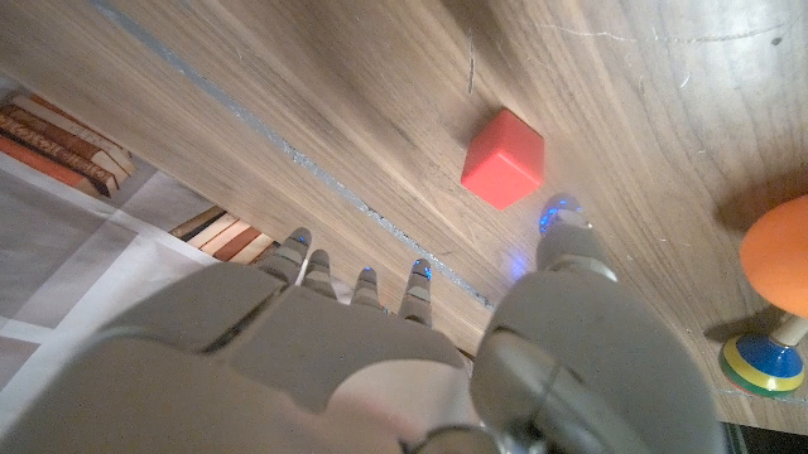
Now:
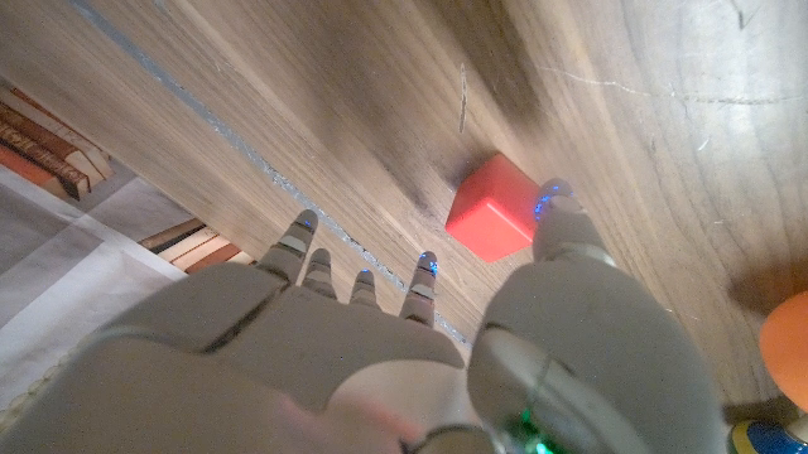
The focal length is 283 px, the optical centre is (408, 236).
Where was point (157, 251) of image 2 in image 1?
[186, 239]
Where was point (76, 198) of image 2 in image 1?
[107, 196]
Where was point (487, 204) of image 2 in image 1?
[497, 154]
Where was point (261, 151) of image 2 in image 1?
[282, 132]
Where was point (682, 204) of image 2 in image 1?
[669, 139]
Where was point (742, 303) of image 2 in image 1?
[726, 223]
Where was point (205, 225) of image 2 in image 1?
[225, 211]
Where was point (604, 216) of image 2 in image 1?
[601, 157]
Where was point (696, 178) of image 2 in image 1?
[680, 113]
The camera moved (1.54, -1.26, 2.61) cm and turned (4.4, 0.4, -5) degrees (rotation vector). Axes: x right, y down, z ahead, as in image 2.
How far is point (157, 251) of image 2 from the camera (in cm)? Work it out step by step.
In image 1: (186, 239)
Lens distortion: small
Corrected for the turn = (186, 239) rotated by (-4.4, -0.4, 5) degrees = (182, 241)
Shift in x = 182 - 157 = 25 px
Pixels from centre = 182 - 408 = -226 px
Depth = (focal length × move right - pixels from centre × move ahead) / shift = (283 × 1.54 - (-226) × 2.61) / 25 = (435.82 - (-589.86)) / 25 = 1025.68 / 25 = 41.0 cm
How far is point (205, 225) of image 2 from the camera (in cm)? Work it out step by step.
In image 1: (225, 211)
Lens distortion: small
Corrected for the turn = (225, 211) rotated by (-4.4, -0.4, 5) degrees = (225, 217)
Shift in x = 225 - 205 = 20 px
Pixels from centre = 225 - 408 = -183 px
Depth = (focal length × move right - pixels from centre × move ahead) / shift = (283 × 1.54 - (-183) × 2.61) / 20 = (435.82 - (-477.63)) / 20 = 913.45 / 20 = 45.7 cm
